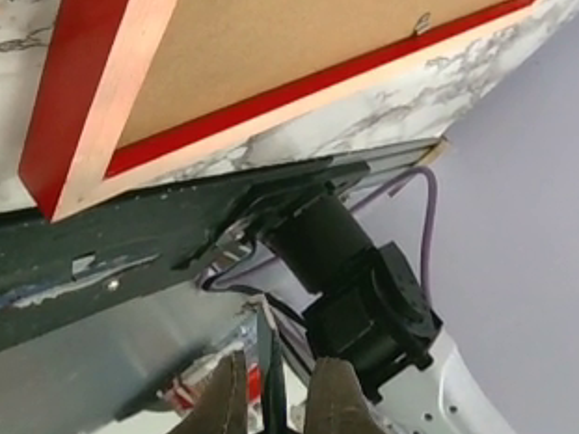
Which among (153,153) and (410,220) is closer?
(153,153)

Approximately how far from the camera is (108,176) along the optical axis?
0.800 ft

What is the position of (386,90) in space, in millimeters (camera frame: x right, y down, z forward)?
(61, -79, 465)

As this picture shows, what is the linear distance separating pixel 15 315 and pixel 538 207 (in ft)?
1.836

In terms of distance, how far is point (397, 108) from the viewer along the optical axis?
1.766 ft

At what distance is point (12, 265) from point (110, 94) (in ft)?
0.470

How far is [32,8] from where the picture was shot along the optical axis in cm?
18.2

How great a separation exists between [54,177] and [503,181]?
2.009 ft

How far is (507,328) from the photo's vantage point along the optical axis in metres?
0.789

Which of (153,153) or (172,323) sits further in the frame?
(172,323)

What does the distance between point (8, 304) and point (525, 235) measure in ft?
1.875

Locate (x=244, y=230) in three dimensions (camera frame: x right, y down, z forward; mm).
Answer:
(-30, 10, 503)

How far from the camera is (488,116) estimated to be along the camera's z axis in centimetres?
75.4

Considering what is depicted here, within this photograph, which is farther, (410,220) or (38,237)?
(410,220)

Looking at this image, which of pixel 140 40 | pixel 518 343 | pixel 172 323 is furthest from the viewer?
pixel 518 343

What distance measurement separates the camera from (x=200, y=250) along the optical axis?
1.617ft

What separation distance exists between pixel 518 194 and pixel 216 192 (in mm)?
440

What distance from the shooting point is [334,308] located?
0.517 metres

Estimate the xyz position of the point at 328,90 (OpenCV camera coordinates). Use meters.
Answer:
(0.017, -0.054, 0.321)

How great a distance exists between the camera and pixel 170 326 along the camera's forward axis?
2.214 feet

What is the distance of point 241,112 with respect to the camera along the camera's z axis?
287 mm

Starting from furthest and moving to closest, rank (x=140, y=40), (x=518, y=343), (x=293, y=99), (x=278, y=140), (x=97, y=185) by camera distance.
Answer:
(x=518, y=343)
(x=278, y=140)
(x=293, y=99)
(x=97, y=185)
(x=140, y=40)

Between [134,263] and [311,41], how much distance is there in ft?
0.621
